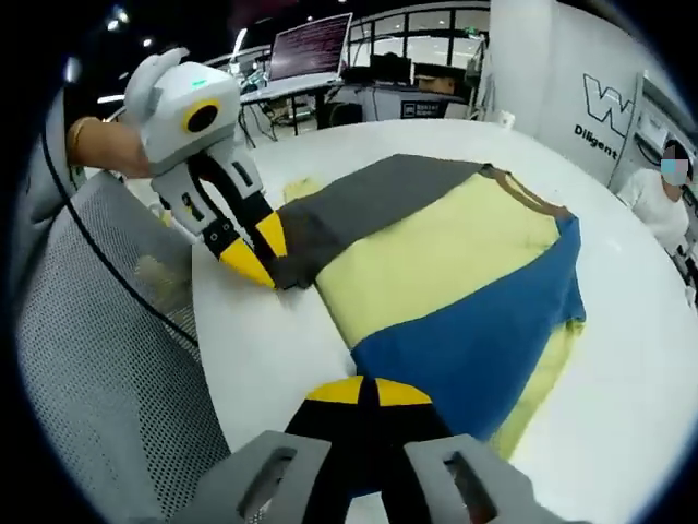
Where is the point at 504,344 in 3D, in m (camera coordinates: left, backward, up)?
(-0.097, -0.129, -0.048)

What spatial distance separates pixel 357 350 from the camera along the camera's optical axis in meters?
0.139

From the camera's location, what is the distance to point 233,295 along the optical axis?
17.8 centimetres

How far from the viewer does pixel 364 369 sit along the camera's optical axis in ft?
0.432

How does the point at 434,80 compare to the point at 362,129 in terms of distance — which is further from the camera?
the point at 434,80

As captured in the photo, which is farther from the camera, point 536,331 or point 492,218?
point 492,218

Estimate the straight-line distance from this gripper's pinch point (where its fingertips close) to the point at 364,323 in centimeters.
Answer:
3.7

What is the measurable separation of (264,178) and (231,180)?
0.637ft

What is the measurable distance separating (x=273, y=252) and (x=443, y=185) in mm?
228

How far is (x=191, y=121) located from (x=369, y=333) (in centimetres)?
18.7

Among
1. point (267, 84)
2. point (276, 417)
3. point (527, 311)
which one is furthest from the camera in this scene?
point (267, 84)

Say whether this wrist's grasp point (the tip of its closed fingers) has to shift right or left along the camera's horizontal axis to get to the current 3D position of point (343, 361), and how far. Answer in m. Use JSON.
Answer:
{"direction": "left", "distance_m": 0.023}

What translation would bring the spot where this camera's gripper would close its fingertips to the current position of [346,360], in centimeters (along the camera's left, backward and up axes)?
(2.1, -1.6, -0.2)

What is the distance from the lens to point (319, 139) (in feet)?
1.453

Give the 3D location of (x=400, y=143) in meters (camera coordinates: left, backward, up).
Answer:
(-0.081, -0.410, 0.262)

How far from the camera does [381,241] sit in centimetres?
20.9

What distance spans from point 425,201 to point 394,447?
24.6cm

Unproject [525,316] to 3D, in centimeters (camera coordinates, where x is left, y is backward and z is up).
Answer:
(-12.6, -14.2, -3.3)

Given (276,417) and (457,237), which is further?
(457,237)

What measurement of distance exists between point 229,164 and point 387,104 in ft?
7.350

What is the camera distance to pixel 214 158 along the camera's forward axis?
0.139 meters

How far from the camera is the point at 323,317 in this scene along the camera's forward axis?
165 millimetres

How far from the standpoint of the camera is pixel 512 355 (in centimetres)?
12.1

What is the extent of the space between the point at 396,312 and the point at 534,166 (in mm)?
553

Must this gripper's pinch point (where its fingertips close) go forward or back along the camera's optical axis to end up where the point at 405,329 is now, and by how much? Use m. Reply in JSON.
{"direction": "forward", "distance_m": 0.021}

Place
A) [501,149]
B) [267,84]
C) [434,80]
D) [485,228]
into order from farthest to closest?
[434,80], [267,84], [501,149], [485,228]

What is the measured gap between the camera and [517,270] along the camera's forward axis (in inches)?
7.29
